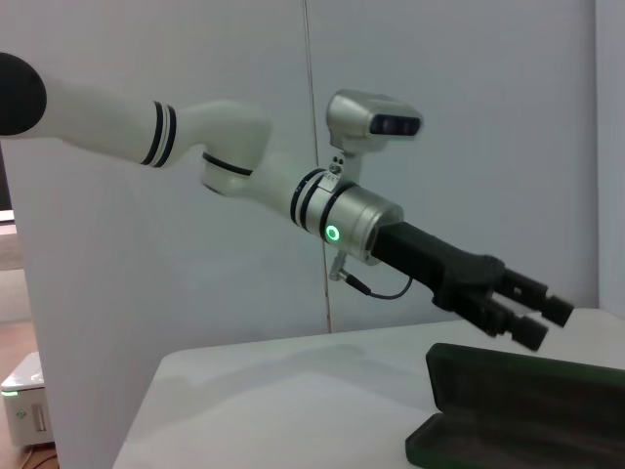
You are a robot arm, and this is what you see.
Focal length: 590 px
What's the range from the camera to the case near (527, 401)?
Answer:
500 millimeters.
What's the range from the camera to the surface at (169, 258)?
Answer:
761 millimeters.
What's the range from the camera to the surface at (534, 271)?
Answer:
804 millimeters.
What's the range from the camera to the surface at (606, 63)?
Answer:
727 millimeters.
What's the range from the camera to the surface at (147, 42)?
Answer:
700 millimeters.
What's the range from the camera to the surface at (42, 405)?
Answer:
1943 millimeters.
